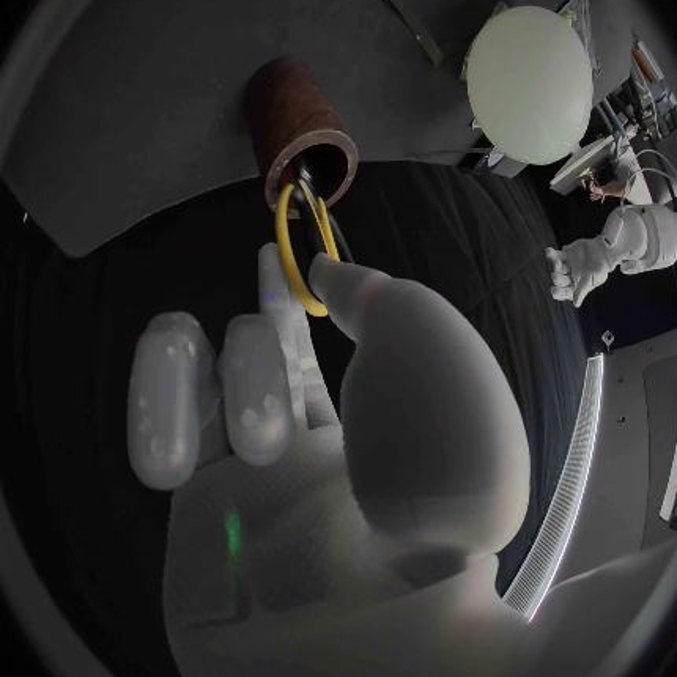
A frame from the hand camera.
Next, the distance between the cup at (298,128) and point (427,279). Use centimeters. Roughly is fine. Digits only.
71
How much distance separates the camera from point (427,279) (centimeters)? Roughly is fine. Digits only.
73
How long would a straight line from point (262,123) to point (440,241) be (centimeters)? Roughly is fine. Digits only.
83
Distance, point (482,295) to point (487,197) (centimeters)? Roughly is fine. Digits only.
67
